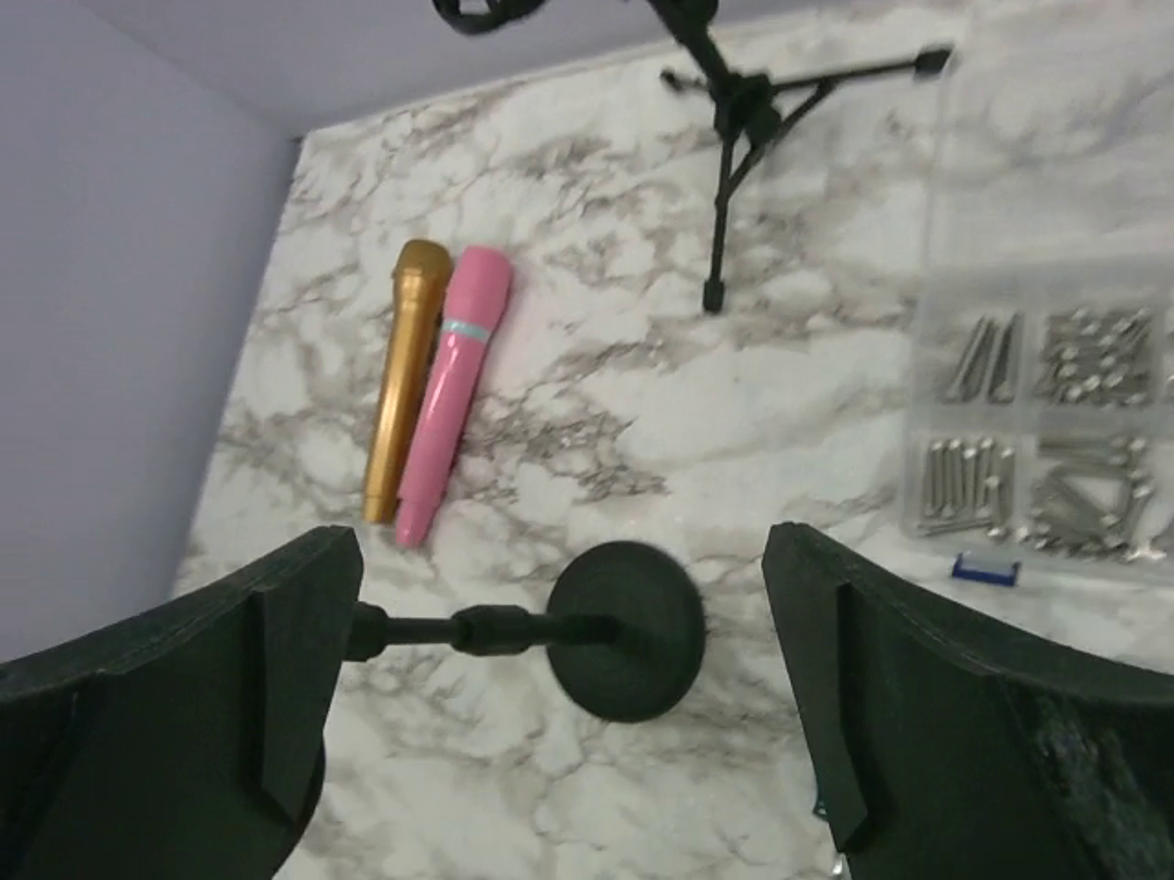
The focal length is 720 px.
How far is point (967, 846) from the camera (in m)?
0.07
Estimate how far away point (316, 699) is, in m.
0.12
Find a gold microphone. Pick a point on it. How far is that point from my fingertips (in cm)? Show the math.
Where the fingertips would meet: pixel (562, 539), depth ≈ 14.9 cm
Gold microphone: pixel (422, 274), depth ≈ 57.7 cm
Forward = object depth - fingertip depth = 57.7 - 14.9 = 42.8 cm
Right of the fingertips ≈ -13.0 cm
Down from the fingertips ≈ -15.6 cm
Distance = sqrt(forward^2 + right^2 + down^2) = sqrt(42.8^2 + (-13.0)^2 + (-15.6)^2) = 47.4 cm
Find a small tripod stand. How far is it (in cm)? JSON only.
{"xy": [743, 96], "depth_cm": 42.0}
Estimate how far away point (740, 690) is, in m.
0.41
